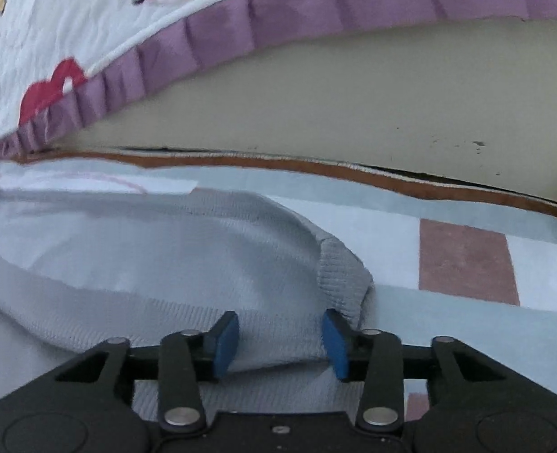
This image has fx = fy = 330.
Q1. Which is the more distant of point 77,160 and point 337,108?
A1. point 77,160

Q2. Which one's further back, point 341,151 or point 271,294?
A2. point 341,151

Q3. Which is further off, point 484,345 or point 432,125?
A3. point 432,125

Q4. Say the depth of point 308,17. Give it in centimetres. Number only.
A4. 19

